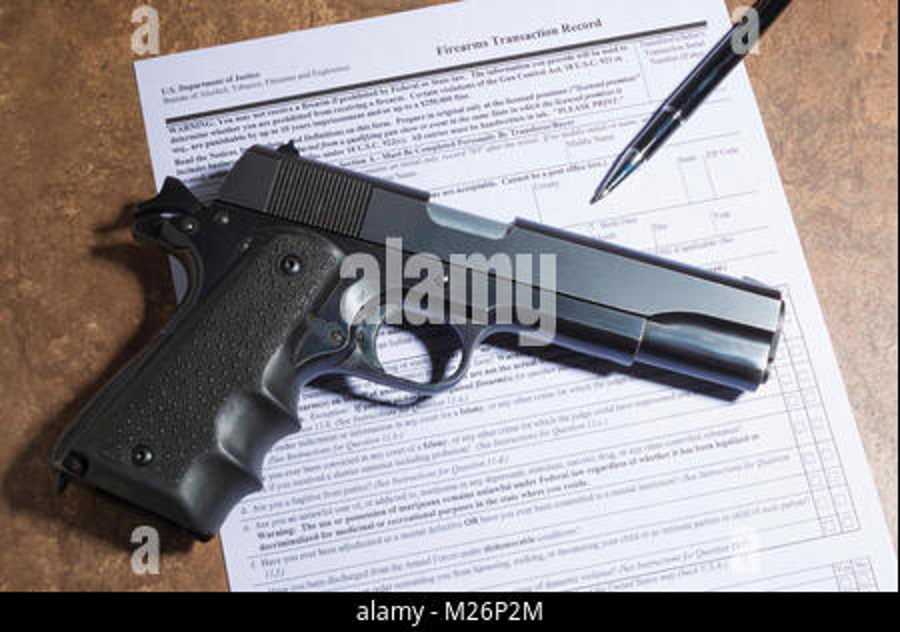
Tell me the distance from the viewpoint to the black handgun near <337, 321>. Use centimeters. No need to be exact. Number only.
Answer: 39
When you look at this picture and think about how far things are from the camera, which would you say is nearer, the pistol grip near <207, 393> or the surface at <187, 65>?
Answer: pistol grip near <207, 393>
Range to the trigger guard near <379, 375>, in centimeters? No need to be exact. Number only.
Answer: 40
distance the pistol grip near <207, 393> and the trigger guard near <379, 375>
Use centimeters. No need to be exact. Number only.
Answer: 6
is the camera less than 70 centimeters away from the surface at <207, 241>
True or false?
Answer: True
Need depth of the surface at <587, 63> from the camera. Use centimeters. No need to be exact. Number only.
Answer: 46
